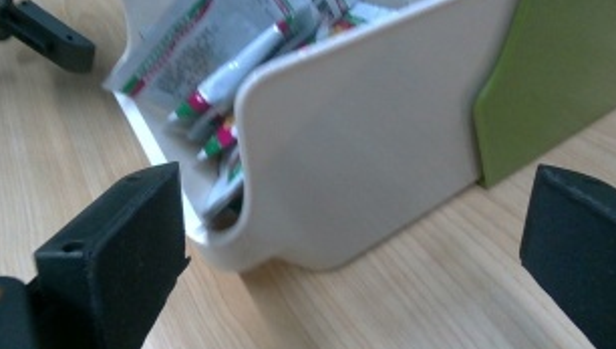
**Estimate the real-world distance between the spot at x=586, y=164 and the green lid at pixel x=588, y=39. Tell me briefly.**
I'd say 7.7 centimetres.

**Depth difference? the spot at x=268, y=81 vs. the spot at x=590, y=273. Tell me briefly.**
3.0 centimetres, approximately.

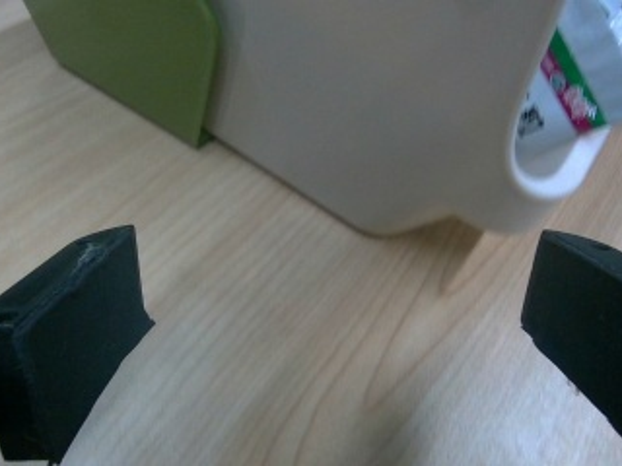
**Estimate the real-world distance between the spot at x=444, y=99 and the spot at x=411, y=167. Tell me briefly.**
I'd say 2.6 centimetres.

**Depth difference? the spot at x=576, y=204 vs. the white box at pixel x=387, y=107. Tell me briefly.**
6.2 centimetres, approximately.

